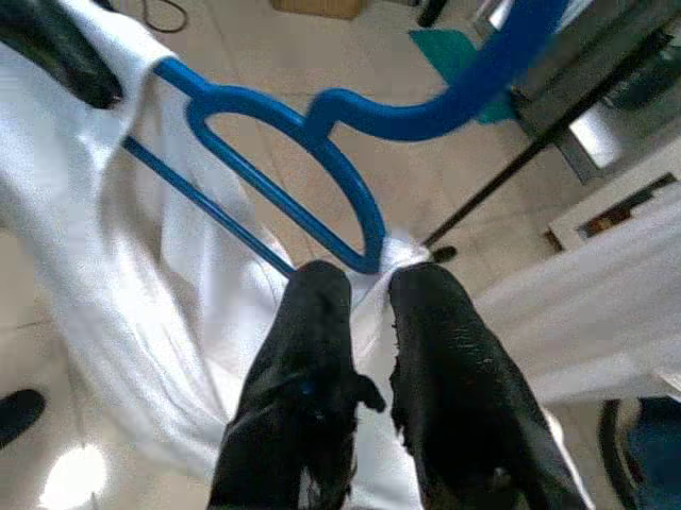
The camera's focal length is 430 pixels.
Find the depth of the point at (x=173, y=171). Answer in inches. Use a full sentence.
The camera sees the point at (x=173, y=171) at a depth of 7.8 in.
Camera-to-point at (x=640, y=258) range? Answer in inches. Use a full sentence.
The point at (x=640, y=258) lies at roughly 27.4 in from the camera.
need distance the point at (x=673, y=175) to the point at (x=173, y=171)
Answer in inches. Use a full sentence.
The distance from the point at (x=673, y=175) to the point at (x=173, y=171) is 50.8 in.
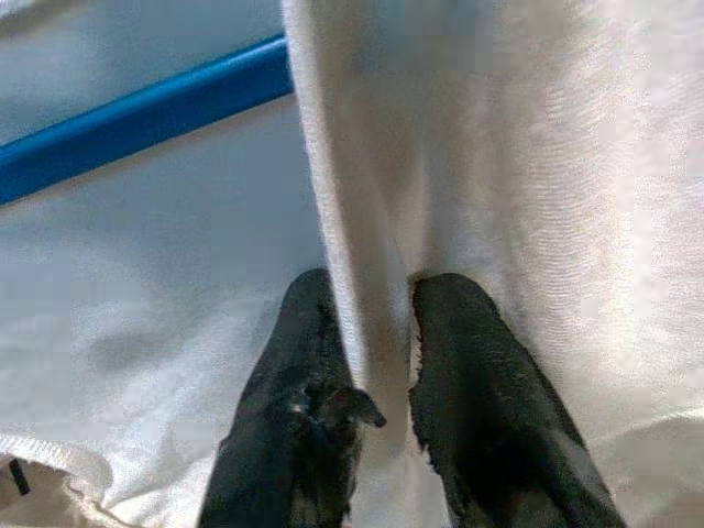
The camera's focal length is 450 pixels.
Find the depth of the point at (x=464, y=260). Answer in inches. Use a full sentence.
The camera sees the point at (x=464, y=260) at a depth of 3.5 in.
